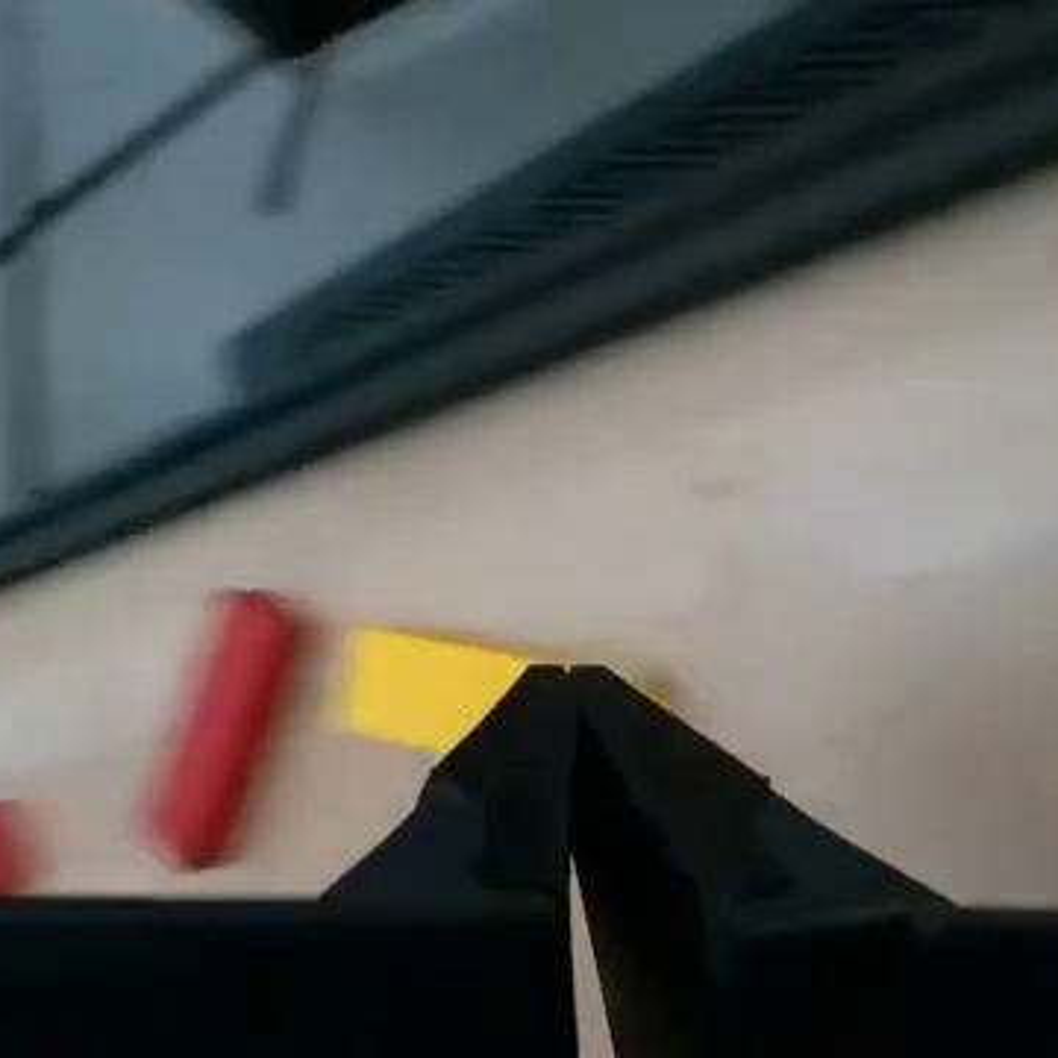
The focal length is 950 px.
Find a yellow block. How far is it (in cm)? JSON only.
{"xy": [418, 680], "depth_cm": 23.0}
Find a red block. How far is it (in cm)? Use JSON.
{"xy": [251, 662], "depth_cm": 26.4}
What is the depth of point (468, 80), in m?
1.289
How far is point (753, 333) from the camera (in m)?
0.204
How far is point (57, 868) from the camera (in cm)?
32.7
